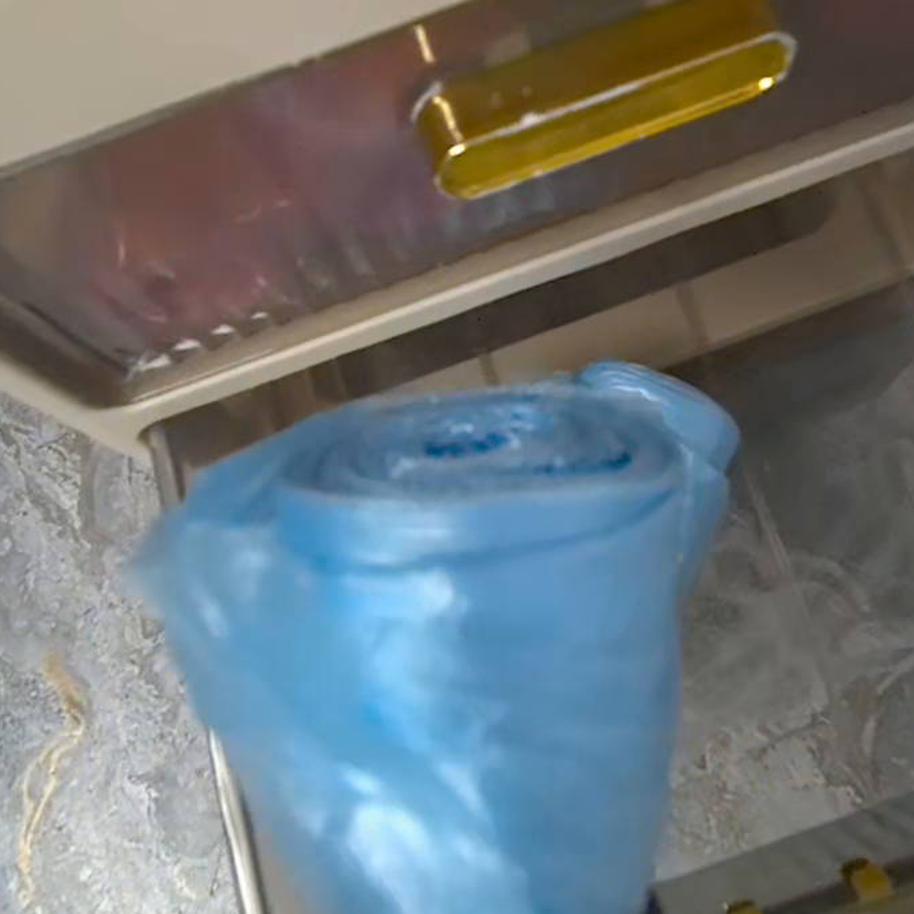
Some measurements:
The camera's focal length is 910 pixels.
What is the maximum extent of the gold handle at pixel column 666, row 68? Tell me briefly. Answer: The real-world length of the gold handle at pixel column 666, row 68 comes to approximately 4.8cm.
